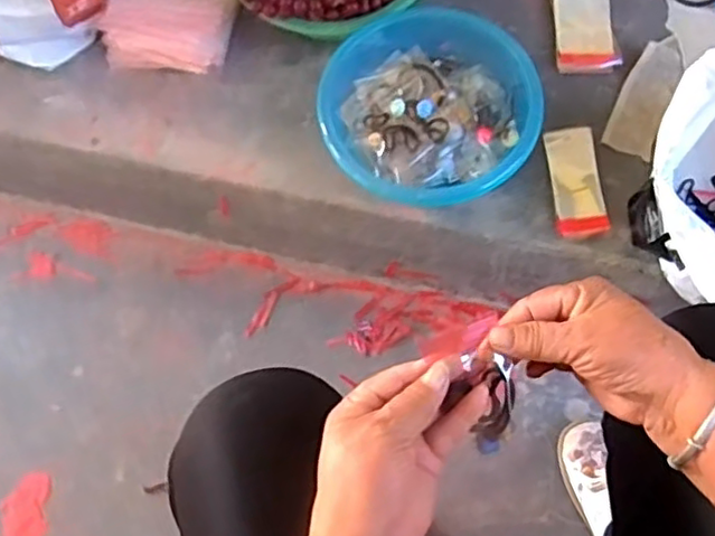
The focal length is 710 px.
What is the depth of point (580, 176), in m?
0.770
